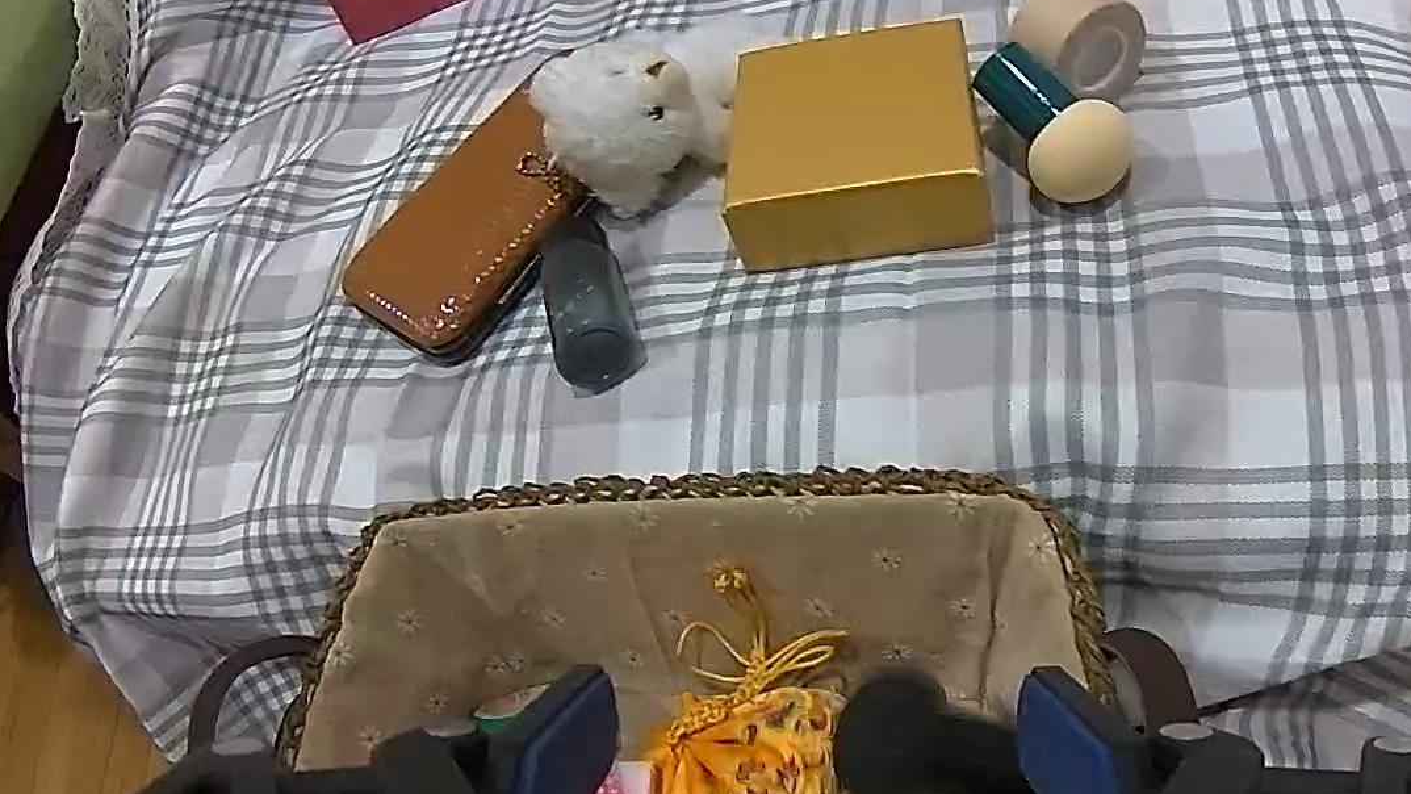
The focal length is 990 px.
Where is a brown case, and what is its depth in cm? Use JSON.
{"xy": [457, 238], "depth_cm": 35.6}
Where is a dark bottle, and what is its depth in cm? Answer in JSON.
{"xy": [589, 304], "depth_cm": 30.4}
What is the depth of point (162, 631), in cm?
36.1
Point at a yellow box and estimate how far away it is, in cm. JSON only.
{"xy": [858, 146], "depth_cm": 30.9}
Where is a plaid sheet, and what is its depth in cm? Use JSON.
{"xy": [1324, 238], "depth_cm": 28.1}
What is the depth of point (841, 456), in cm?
29.0
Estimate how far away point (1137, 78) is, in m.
0.340
